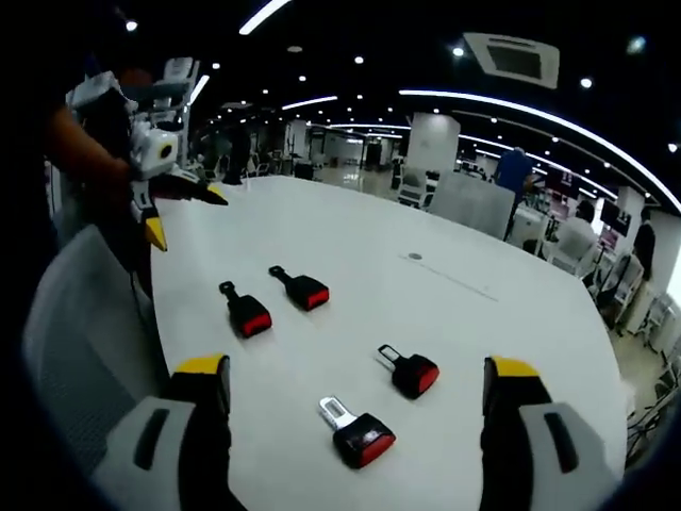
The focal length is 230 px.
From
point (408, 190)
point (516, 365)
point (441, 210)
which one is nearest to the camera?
point (516, 365)

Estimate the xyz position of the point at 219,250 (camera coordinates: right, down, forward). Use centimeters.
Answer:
(-33.2, -2.5, 50.9)

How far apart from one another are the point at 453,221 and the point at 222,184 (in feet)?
5.056

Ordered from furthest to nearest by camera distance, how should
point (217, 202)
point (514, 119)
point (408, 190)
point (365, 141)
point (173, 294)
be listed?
point (365, 141)
point (514, 119)
point (408, 190)
point (173, 294)
point (217, 202)

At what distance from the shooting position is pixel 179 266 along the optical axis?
1.364ft

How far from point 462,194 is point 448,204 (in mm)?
103

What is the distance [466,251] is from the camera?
0.691m

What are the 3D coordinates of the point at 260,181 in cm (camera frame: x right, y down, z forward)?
(-67.6, -60.0, 154.1)

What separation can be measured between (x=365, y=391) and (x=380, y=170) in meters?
6.303

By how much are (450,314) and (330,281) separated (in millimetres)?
245

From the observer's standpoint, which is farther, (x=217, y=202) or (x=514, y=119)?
(x=514, y=119)

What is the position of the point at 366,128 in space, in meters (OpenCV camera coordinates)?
(0.523, -3.926, 5.840)

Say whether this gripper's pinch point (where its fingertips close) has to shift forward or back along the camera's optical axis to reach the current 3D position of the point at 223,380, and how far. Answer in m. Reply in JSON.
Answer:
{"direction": "back", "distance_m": 0.038}

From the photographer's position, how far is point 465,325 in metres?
0.360

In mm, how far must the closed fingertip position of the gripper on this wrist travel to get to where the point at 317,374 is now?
157

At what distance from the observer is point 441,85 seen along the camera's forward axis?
3.303 metres

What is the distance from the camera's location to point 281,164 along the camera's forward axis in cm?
551.4

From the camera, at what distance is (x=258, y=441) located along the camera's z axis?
159 millimetres

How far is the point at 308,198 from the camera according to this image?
3.645 feet

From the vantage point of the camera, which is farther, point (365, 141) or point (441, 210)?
point (365, 141)

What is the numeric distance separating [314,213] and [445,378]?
2.490 ft

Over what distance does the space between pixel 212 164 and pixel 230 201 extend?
14.730ft

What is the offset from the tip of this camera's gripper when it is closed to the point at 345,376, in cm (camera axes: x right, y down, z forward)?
(-0.9, 8.4, 12.9)

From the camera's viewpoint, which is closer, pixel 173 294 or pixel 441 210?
pixel 173 294

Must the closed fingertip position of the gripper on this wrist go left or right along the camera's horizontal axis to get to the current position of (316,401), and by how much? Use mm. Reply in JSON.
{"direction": "left", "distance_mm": 41}

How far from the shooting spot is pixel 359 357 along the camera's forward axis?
0.286m

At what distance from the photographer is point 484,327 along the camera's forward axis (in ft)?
1.166
